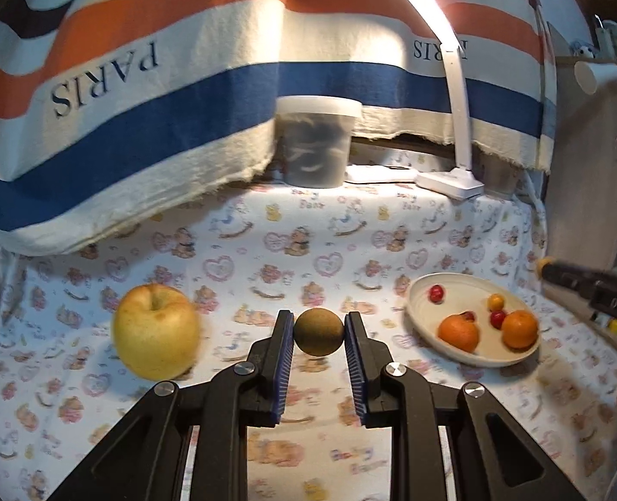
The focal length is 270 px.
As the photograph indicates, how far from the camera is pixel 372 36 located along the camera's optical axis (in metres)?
0.260

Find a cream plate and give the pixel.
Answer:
(418, 307)

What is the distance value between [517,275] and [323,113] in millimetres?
450

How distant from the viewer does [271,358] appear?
85 millimetres

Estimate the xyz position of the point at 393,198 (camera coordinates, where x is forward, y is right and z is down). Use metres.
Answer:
(0.309, 0.105, -0.064)

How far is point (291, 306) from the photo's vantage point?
0.317 metres

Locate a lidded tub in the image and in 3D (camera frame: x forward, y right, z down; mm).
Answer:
(314, 144), at (279, 7, -119)

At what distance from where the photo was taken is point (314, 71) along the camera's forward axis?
0.990ft

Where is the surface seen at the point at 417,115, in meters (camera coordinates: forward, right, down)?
(0.383, 0.184, -0.232)

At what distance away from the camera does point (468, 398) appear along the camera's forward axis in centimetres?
5.8

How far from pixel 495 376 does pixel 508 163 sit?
35.3cm

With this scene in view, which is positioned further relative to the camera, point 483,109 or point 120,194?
point 483,109

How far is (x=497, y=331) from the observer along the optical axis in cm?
26.5

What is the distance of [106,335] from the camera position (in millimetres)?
234

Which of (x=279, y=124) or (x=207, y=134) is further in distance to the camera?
(x=279, y=124)

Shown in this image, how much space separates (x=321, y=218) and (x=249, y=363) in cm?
22.9

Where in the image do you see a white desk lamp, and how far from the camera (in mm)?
[451, 177], 354 mm

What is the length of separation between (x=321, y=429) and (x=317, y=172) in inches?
10.20

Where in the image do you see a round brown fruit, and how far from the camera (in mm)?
(319, 332), 110 mm

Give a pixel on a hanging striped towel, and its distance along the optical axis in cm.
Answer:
(123,105), 17.4 cm

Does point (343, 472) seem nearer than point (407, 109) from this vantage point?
Yes

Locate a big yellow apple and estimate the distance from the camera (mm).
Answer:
[156, 330], 176 mm

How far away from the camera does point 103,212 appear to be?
193mm
